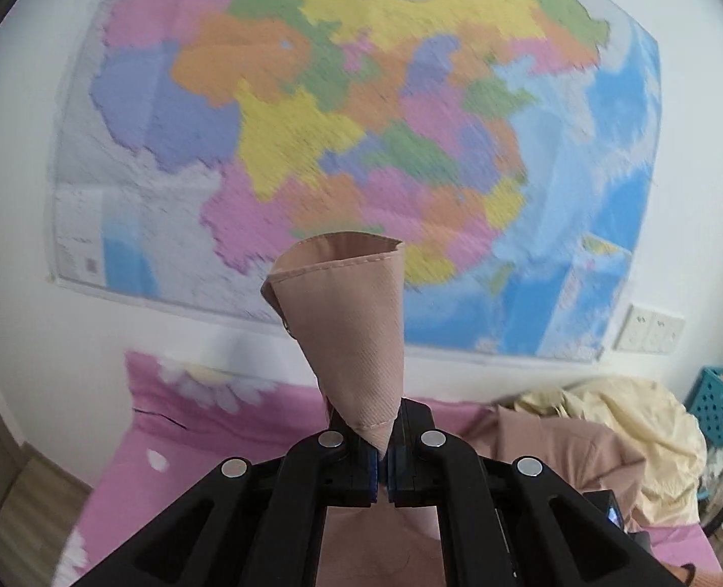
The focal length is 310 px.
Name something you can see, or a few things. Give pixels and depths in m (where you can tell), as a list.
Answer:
- pink bedspread (125,479)
- wall map (358,126): 0.256 m
- tan garment (350,328)

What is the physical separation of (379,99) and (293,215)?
13.7 centimetres

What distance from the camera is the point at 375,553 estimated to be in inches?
9.50

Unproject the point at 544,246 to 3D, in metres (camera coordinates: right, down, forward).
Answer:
(0.206, -0.054, 0.306)

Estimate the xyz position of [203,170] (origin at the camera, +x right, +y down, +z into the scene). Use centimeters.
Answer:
(-15.9, -12.3, 26.5)

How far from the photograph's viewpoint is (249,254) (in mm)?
303

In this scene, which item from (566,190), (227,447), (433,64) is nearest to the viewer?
(433,64)

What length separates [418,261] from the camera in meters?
0.311

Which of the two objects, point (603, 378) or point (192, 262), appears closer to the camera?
point (192, 262)

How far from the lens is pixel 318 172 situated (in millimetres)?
272

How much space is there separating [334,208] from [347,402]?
236mm

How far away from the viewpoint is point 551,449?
29.9 centimetres

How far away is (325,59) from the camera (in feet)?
0.744

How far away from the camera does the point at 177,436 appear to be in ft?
1.098

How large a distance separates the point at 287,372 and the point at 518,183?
34.1cm

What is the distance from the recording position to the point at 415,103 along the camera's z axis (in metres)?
0.247

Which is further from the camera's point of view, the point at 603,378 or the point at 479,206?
the point at 603,378

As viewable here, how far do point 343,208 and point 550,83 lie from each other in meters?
0.268
